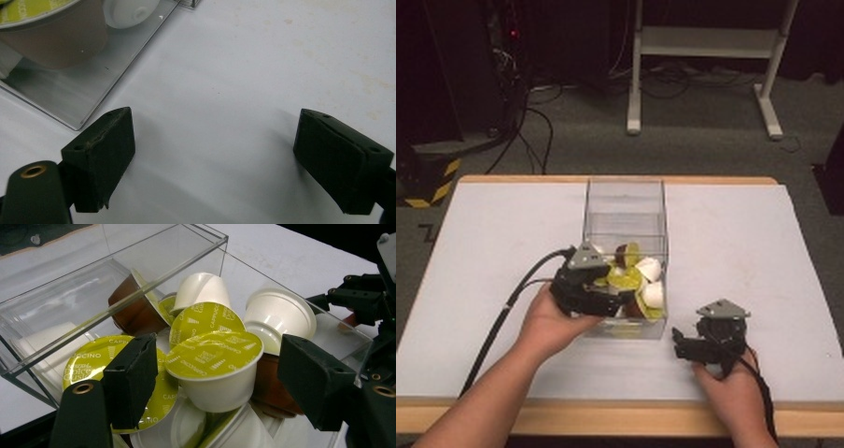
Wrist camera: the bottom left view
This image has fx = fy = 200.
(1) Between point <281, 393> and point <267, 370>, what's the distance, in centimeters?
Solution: 1.3 centimetres
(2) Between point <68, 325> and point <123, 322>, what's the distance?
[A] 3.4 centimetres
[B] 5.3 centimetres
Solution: A
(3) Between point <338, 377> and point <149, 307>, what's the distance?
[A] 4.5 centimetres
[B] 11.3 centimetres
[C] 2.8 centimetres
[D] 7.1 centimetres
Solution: B
